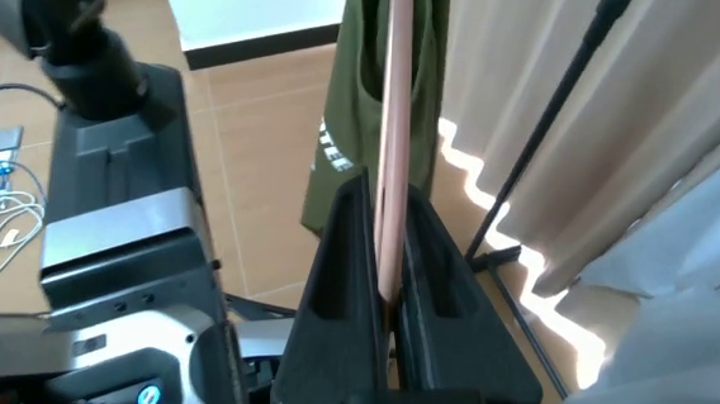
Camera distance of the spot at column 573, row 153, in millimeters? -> 899 mm
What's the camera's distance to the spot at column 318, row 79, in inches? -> 63.6 in
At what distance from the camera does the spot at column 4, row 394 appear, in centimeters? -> 24.4 cm
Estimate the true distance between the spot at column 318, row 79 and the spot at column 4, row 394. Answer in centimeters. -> 149.9 cm
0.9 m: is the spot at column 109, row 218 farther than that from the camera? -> nope
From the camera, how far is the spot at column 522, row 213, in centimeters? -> 113.5 cm
